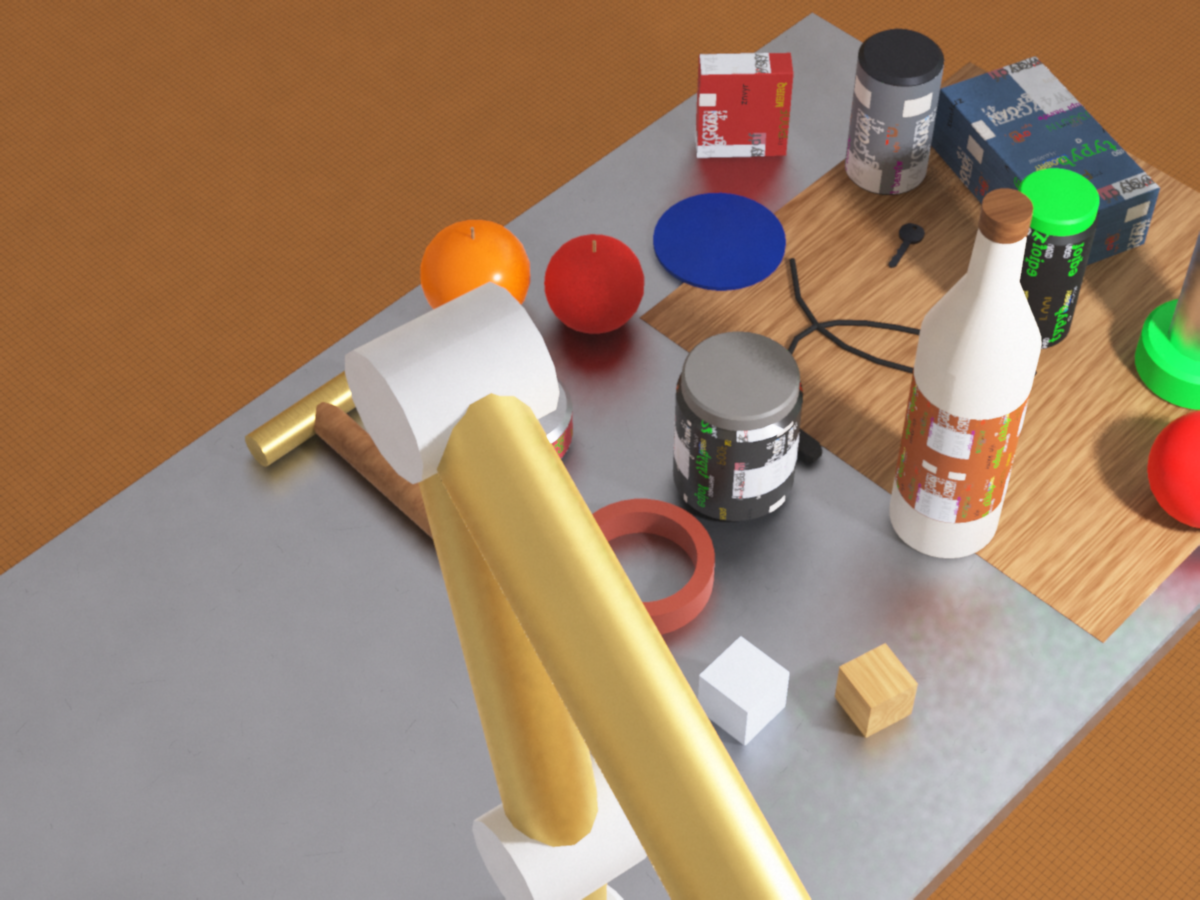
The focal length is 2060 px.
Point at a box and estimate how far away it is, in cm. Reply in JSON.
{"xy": [1039, 134], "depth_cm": 160.8}
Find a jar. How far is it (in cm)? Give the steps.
Location: (737, 426)
Edges: (729, 520), (744, 332)
Size in pixels = sqrt((744 - 729)^2 + (520 - 332)^2) = 189 px
Physical size: about 13.3 cm
Distance from the camera = focal length * physical size / size in pixels = 2060 * 13.3 / 189 = 145.0 cm
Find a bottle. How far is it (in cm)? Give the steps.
Location: (968, 393)
Edges: (915, 358), (1030, 386)
Size in pixels = sqrt((1030 - 915)^2 + (386 - 358)^2) = 118 px
Physical size: about 7.4 cm
Distance from the camera = focal length * physical size / size in pixels = 2060 * 7.4 / 118 = 129.2 cm
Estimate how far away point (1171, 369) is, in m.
1.492
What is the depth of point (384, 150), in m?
2.939
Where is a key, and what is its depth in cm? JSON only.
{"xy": [908, 238], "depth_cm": 161.9}
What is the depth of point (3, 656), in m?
1.380
